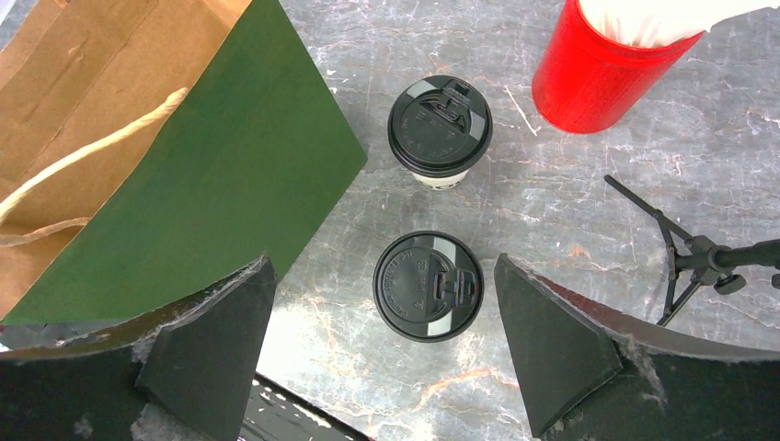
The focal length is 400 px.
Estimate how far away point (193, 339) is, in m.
0.09
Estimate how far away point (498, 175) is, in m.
0.44
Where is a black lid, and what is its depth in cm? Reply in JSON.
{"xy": [429, 287], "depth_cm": 31.0}
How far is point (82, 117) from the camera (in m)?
0.26
